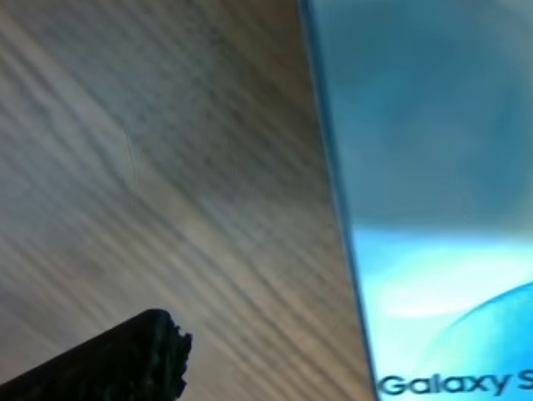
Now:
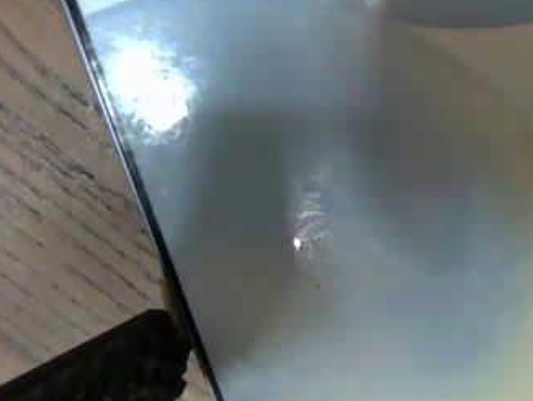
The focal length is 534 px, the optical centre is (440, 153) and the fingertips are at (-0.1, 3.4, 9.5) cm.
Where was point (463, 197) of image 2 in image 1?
[509, 96]
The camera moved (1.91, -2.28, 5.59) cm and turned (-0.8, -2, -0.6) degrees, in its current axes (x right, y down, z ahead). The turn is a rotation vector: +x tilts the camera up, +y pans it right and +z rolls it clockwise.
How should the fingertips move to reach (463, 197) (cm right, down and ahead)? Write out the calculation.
Same point in image 1: (509, 96)
Lens distortion: small
With the camera's turn undone = (509, 96) rotated by (0.8, 2, 0.6) degrees = (529, 89)
Parallax in y = 89 - 197 = -108 px
Pixels from centre = 89 - 153 = -64 px
Depth = (focal length · move down - pixels from centre · move ahead) / parallax = (534 · (-2.28) - (-64) · 5.59) / (-108) = (-1217.52 - (-357.76)) / (-108) = -859.76 / (-108) = 8.0 cm
Right of the camera = (x - centre x) · depth / focal length = (463 - 440) · 8.0 / 534 = 0.3 cm
Down from the camera = (y - centre y) · depth / focal length = (197 - 153) · 8.0 / 534 = 0.7 cm
Offset = (right, down, depth) - fingertips = (0.3, 0.7, 8.0) - (-0.1, 3.4, 9.5) = (0.4, -2.7, -1.5) cm
Would the fingertips close on that exact spot? no
